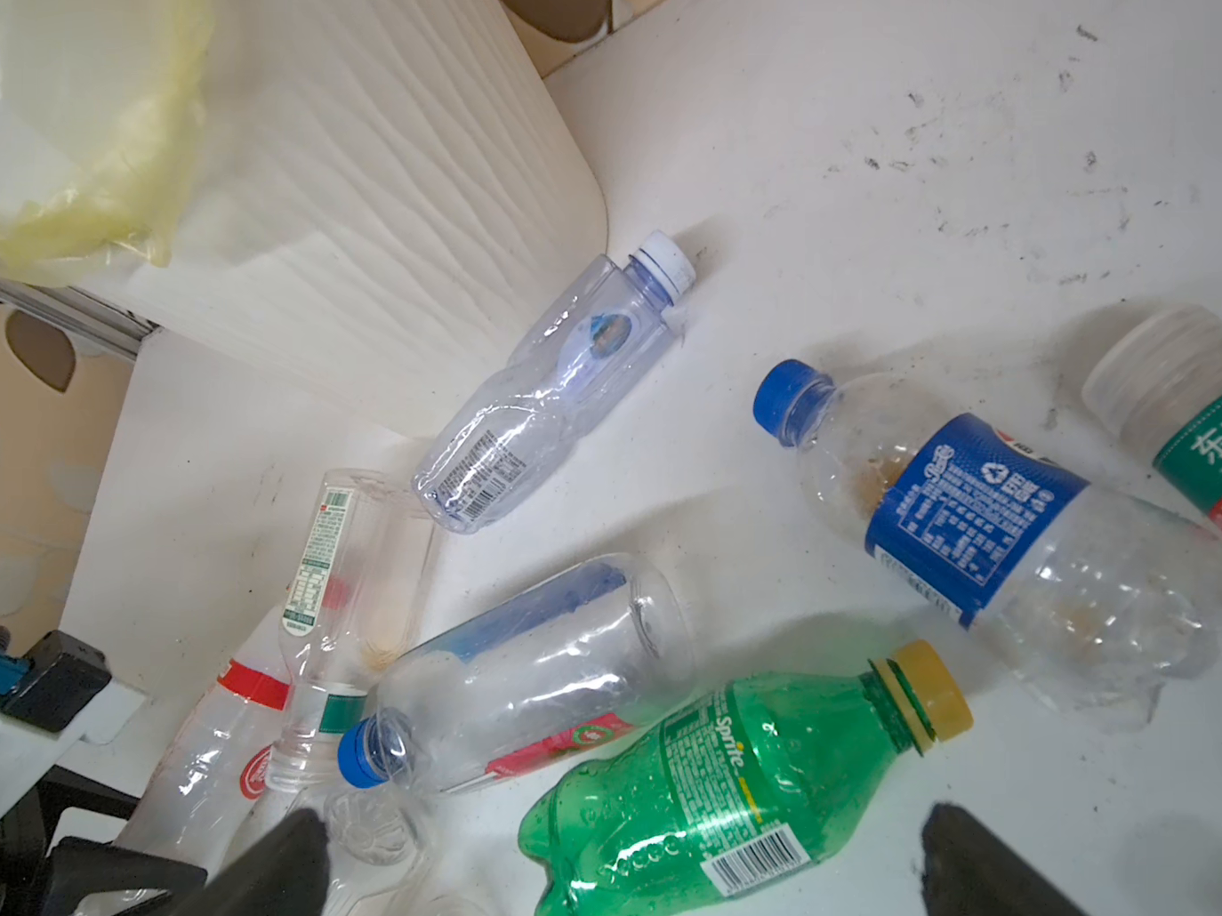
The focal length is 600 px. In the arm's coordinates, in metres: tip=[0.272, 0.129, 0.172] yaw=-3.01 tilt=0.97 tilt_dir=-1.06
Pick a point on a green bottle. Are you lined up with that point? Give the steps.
Green bottle: pixel (731, 788)
Where the gripper would land if lowered straight down: (796, 815)
Error right in the image: about -0.019 m
Error up in the image: about 0.007 m
Image right, in the arm's axes = (cos(yaw), sin(yaw)) = (cos(-3.01), sin(-3.01)) = (-0.991, -0.131)
Image up, in the arm's axes = (-sin(yaw), cos(yaw)) = (0.131, -0.991)
Move = error right * image right + error up * image up = -0.019 * (-0.991, -0.131) + 0.007 * (0.131, -0.991) = (0.020, -0.004) m
Target = tip + move = (0.272, 0.129) + (0.020, -0.004) = (0.292, 0.125) m
Length of the move = sqrt(0.020^2 + (-0.004)^2) = 0.02040 m
Lined up (within 0.02 m)? 0.02040 >= 0.02, so no
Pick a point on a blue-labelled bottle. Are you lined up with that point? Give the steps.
Blue-labelled bottle: pixel (970, 509)
Where the gripper would land if lowered straight down: (796, 815)
Error right in the image: about 0.064 m
Error up in the image: about 0.080 m
Image right, in the arm's axes = (cos(yaw), sin(yaw)) = (cos(-3.01), sin(-3.01)) = (-0.991, -0.131)
Image up, in the arm's axes = (-sin(yaw), cos(yaw)) = (0.131, -0.991)
Move = error right * image right + error up * image up = 0.064 * (-0.991, -0.131) + 0.080 * (0.131, -0.991) = (-0.053, -0.088) m
Target = tip + move = (0.272, 0.129) + (-0.053, -0.088) = (0.219, 0.041) m
Length of the move = sqrt((-0.053)^2 + (-0.088)^2) = 0.103 m
Lined up (within 0.02 m)? 0.103 >= 0.02, so no
